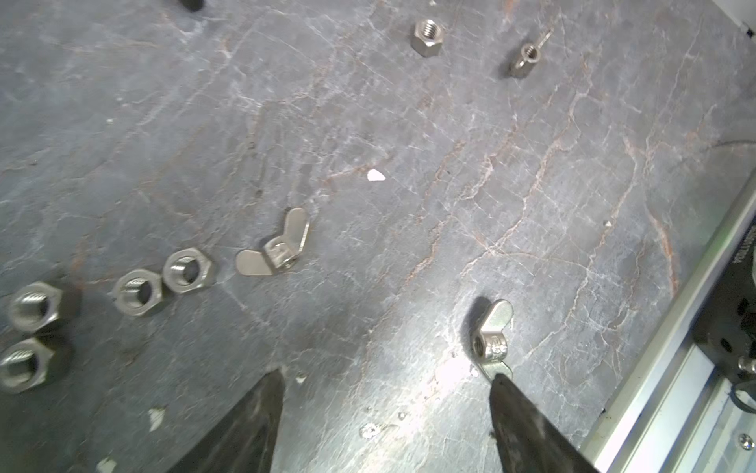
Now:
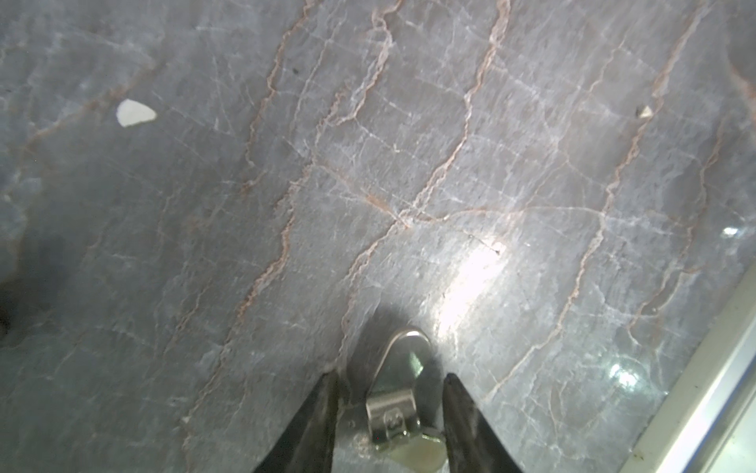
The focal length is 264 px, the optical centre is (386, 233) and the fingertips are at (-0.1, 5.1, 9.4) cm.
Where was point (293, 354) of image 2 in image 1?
[429, 307]
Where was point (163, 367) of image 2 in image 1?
[364, 299]
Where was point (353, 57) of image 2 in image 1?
[474, 172]
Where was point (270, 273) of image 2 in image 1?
[424, 263]
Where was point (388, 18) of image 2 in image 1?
[491, 158]
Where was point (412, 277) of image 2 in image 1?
[492, 280]
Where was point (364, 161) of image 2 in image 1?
[474, 219]
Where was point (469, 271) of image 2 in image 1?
[521, 284]
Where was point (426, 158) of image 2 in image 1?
[503, 223]
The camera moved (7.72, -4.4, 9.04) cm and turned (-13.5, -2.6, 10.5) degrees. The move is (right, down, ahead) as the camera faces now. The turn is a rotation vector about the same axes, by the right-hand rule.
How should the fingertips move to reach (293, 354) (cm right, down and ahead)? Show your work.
In image 1: (429, 307)
Lens distortion: small
With the camera's turn undone = (429, 307) rotated by (13.5, 2.6, -10.5) degrees = (447, 234)
Parallax in x = 447 − 293 = 154 px
Pixels from centre = 447 − 386 = 61 px
Depth = (focal length × move right − pixels from centre × move ahead) / parallax = (264 × 7.72 − 61 × 9.04) / 154 = (2038.08 − 551.44) / 154 = 1486.64 / 154 = 9.7 cm
Right of the camera ≈ -3.4 cm
Down from the camera ≈ 4.2 cm
From the fingertips = (right, down, depth) − fingertips = (-3.4, 4.2, 9.7) − (-0.1, 5.1, 9.4) = (-3.3, -0.9, 0.3) cm
Would the fingertips close on that exact spot? maybe
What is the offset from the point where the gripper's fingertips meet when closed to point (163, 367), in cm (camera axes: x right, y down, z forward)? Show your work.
In image 1: (364, 299)
Lens distortion: small
With the camera's turn undone = (364, 299) rotated by (13.5, 2.6, -10.5) degrees = (383, 237)
Parallax in x = 383 − 163 = 220 px
Pixels from centre = 383 − 386 = -3 px
Depth = (focal length × move right − pixels from centre × move ahead) / parallax = (264 × 7.72 − (-3) × 9.04) / 220 = (2038.08 − (-27.12)) / 220 = 2065.2 / 220 = 9.4 cm
Right of the camera ≈ -8.0 cm
Down from the camera ≈ 4.5 cm
From the fingertips = (right, down, depth) − fingertips = (-8.0, 4.5, 9.4) − (-0.1, 5.1, 9.4) = (-7.9, -0.6, 0.0) cm
Would the fingertips close on that exact spot? no
